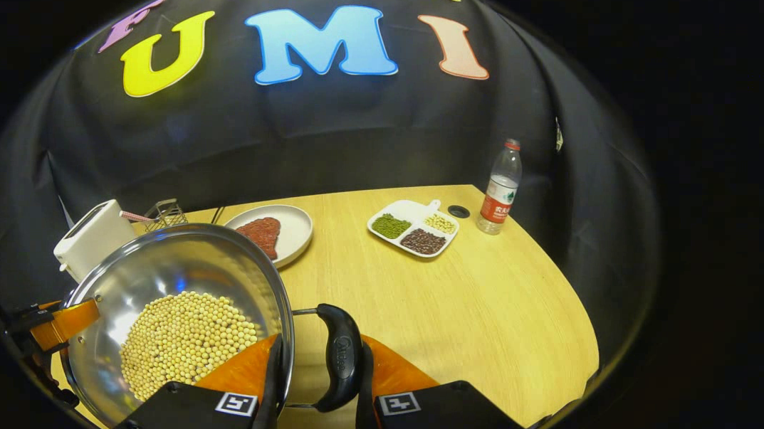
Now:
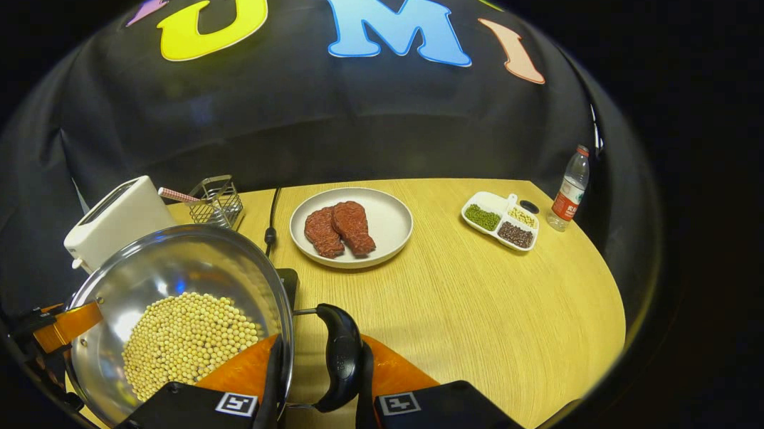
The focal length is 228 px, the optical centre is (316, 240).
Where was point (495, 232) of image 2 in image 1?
[398, 240]
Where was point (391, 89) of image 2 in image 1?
[312, 110]
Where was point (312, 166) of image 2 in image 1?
[248, 185]
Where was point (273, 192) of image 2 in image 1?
[215, 211]
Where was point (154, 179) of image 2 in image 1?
[120, 202]
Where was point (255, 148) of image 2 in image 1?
[201, 172]
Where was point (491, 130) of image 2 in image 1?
[422, 137]
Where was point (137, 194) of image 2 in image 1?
[107, 214]
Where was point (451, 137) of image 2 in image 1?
[376, 149]
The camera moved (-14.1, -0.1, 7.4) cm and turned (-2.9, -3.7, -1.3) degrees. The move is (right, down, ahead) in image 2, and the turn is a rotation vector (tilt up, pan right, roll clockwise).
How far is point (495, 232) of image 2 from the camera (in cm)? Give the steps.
In image 1: (398, 240)
Lens distortion: too large to triangulate
Estimated depth ≈ 31.4 cm
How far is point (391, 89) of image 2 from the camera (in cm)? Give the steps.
In image 1: (312, 110)
Lens distortion: too large to triangulate
Estimated depth ≈ 38.9 cm
